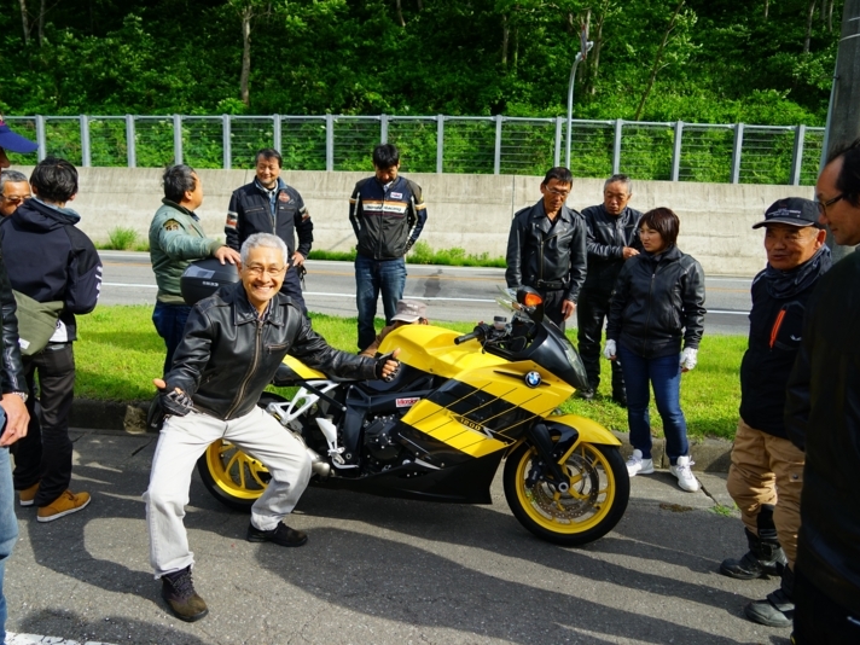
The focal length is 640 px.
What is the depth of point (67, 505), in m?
3.266
